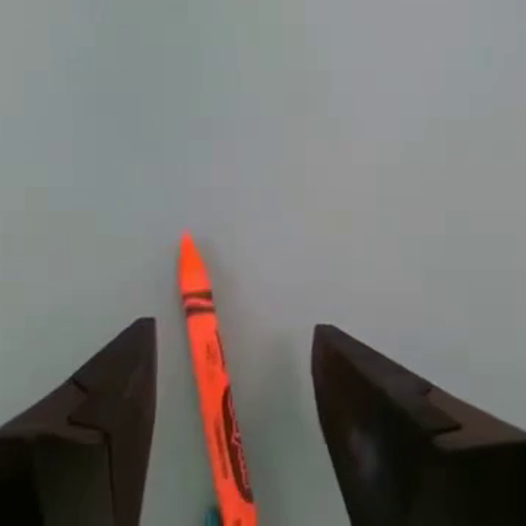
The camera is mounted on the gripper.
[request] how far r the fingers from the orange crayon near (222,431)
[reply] Roughly 2.5cm.
